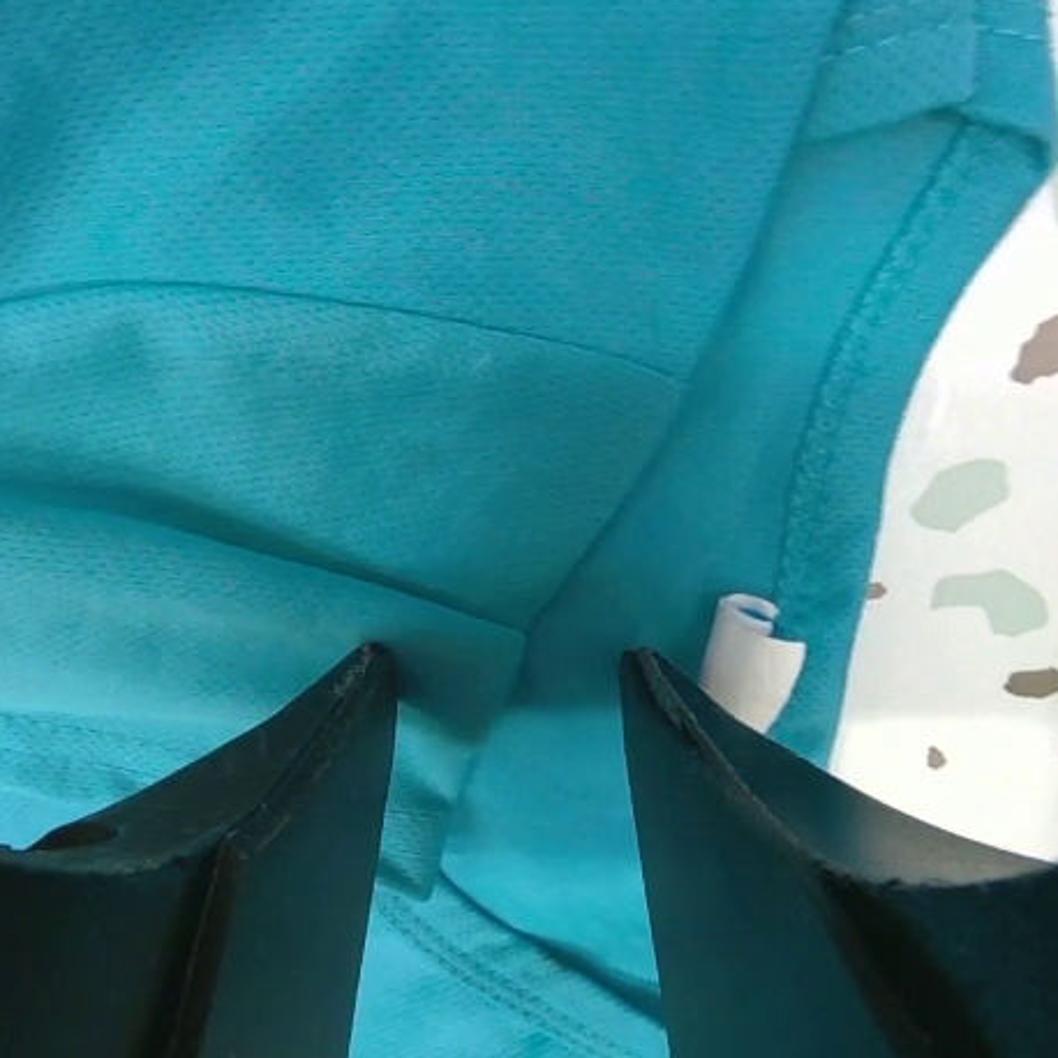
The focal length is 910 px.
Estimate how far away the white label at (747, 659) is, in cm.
14.1
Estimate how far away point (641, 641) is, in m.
0.147
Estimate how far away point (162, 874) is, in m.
0.056
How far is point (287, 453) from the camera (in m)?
0.133
